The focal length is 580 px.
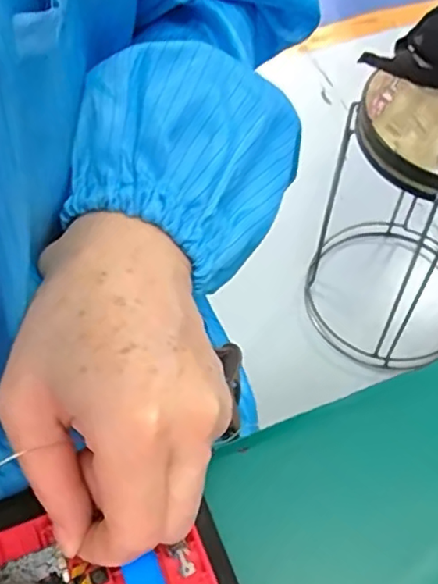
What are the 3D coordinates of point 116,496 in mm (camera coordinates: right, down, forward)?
(-32, 64, 177)

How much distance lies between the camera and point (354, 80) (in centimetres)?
97.4

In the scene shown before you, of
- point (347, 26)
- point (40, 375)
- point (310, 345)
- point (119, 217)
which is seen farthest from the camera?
point (347, 26)

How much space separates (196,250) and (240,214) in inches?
1.58

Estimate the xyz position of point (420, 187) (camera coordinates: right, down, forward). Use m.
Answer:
(0.282, -0.142, 0.830)

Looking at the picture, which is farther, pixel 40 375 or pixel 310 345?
pixel 310 345

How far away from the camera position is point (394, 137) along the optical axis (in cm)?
84.4

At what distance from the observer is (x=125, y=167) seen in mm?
229

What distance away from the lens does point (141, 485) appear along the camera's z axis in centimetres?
17.6

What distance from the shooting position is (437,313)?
4.164 feet

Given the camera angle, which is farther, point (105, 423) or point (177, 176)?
point (177, 176)

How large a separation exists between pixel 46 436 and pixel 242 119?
14.4 centimetres

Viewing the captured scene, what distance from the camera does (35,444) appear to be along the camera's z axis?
0.199 meters

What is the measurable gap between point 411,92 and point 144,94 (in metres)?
0.786

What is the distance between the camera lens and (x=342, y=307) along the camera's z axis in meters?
1.320

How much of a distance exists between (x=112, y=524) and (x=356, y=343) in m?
1.029

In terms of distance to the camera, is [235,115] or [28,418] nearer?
[28,418]

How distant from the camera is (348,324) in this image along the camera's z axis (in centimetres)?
128.8

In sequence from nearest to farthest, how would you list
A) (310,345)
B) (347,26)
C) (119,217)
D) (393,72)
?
1. (119,217)
2. (393,72)
3. (310,345)
4. (347,26)

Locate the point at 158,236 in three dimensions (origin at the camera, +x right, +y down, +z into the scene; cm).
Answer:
(-2.2, -2.0, 22.8)

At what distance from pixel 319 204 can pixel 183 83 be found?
927 mm

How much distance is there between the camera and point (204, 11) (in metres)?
0.294
